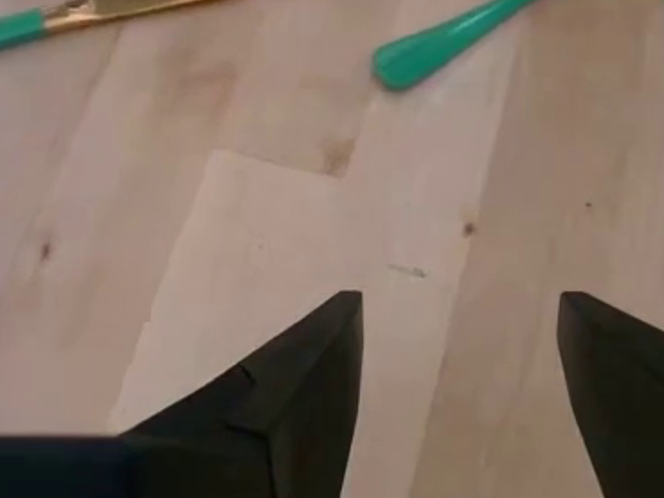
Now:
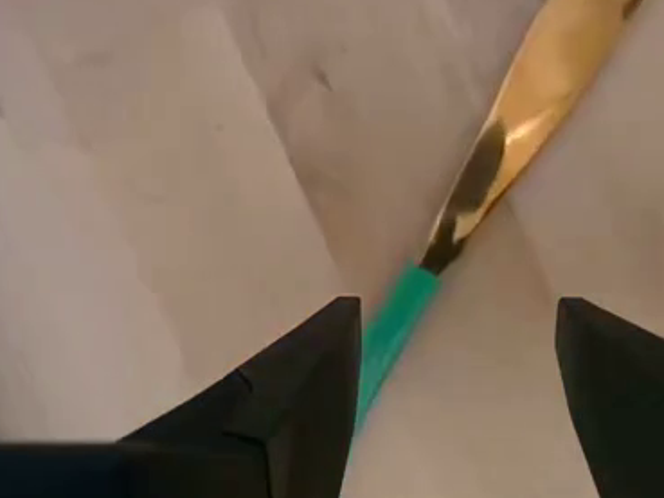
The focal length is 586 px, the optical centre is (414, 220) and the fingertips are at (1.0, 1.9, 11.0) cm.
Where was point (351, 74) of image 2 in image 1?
out of view
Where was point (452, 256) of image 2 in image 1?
[66, 30]
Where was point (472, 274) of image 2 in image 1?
[65, 45]
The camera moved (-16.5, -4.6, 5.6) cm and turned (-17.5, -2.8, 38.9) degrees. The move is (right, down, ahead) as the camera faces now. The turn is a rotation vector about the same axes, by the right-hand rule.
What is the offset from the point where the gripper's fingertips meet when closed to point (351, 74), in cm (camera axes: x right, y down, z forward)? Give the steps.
In image 1: out of view, so can't triangulate
Depth by eye ≈ 14.6 cm
Right of the camera = (x - centre x) * depth / focal length = (351 - 414) * 14.6 / 586 = -1.6 cm
Down from the camera = (y - centre y) * depth / focal length = (74 - 220) * 14.6 / 586 = -3.6 cm
Offset = (right, down, depth) - fingertips = (-1.6, -3.6, 14.6) - (1.0, 1.9, 11.0) = (-2.6, -5.5, 3.6) cm
Between the fingers? no
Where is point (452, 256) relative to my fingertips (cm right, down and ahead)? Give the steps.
In image 1: (66, 30)
Lens distortion: small
With the camera's turn undone = (66, 30) rotated by (17.5, 2.8, -38.9) degrees = (-28, 116)
Disparity in x = -28 - 452 = -480 px
Pixels from centre = -28 - 414 = -442 px
Depth = (focal length * move right - pixels from centre * move ahead) / disparity = (586 * (-16.5) - (-442) * 5.6) / (-480) = (-9669 - (-2475.2)) / (-480) = -7193.8 / (-480) = 15.0 cm
Right of the camera = (x - centre x) * depth / focal length = (452 - 414) * 15.0 / 586 = 1.0 cm
Down from the camera = (y - centre y) * depth / focal length = (256 - 220) * 15.0 / 586 = 0.9 cm
Offset = (right, down, depth) - fingertips = (1.0, 0.9, 15.0) - (1.0, 1.9, 11.0) = (0.0, -1.0, 4.0) cm
Between the fingers? no
